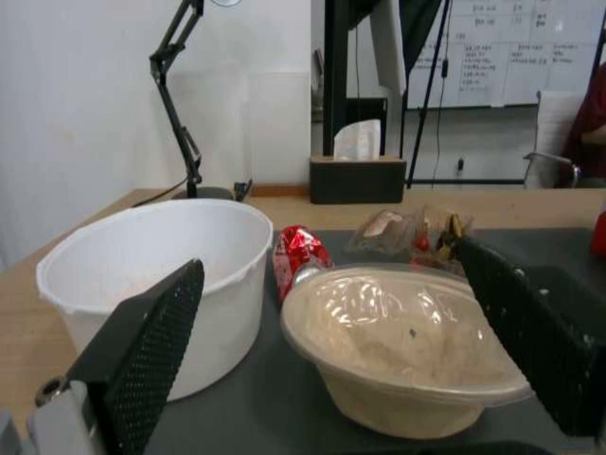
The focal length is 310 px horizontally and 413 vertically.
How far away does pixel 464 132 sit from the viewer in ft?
8.815

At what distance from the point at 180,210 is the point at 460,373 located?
36.9cm

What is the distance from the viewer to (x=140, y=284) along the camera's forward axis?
1.302 feet

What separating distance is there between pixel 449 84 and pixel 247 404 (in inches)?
104.50

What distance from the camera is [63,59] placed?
0.760 m

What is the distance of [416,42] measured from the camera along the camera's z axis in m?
1.250

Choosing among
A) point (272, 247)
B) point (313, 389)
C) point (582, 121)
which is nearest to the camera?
point (313, 389)

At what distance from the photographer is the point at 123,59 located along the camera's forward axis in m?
0.767

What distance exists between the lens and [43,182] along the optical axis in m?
0.839

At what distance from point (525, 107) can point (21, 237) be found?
3.114m

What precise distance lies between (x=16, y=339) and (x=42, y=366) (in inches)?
2.92

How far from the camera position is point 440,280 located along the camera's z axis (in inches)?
11.91

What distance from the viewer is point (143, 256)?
40.7cm

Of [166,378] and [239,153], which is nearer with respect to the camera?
[166,378]

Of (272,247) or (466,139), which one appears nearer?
(272,247)

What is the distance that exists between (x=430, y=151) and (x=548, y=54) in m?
0.971

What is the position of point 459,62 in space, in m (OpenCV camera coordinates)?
(1.226, -0.973, 2.372)

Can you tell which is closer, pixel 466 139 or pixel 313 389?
pixel 313 389

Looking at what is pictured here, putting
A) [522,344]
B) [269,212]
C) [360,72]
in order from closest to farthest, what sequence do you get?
[522,344] < [269,212] < [360,72]

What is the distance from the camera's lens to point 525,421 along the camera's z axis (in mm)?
263

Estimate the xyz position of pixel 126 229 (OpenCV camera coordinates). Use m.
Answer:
(-0.226, 0.000, 0.394)

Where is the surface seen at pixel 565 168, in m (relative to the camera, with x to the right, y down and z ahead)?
(1.434, -0.248, 1.647)

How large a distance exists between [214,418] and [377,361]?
0.153m
